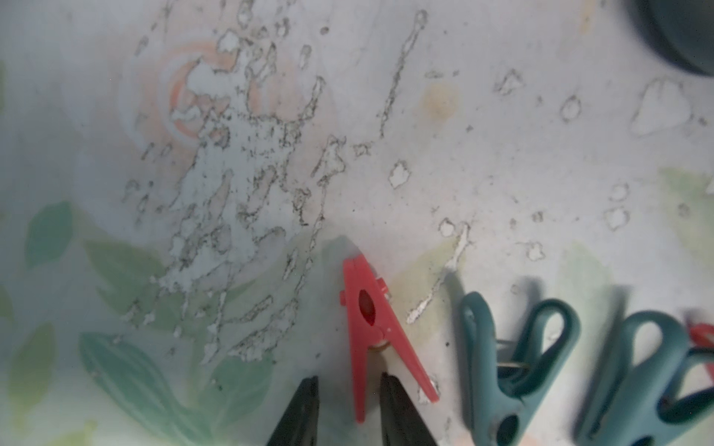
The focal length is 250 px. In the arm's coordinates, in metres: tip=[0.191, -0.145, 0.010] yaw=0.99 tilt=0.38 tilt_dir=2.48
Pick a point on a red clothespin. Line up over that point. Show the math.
Red clothespin: pixel (366, 320)
Spot straight below the gripper: (349, 379)
Gap right in the picture ~ 0.006 m
Gap up in the picture ~ 0.023 m
Picture right, in the arm's axes = (cos(yaw), sin(yaw)) = (cos(0.99), sin(0.99)) = (0.549, 0.836)
Picture up, in the arm's axes = (-sin(yaw), cos(yaw)) = (-0.836, 0.549)
Move = gap right * picture right + gap up * picture up = 0.006 * (0.549, 0.836) + 0.023 * (-0.836, 0.549) = (-0.016, 0.018) m
New position = tip + move = (0.191, -0.145) + (-0.016, 0.018) = (0.175, -0.127) m
Length of the move = sqrt((-0.016)**2 + 0.018**2) = 0.024 m
Lined up to begin with (within 0.02 m)? 0.024 >= 0.02, so no
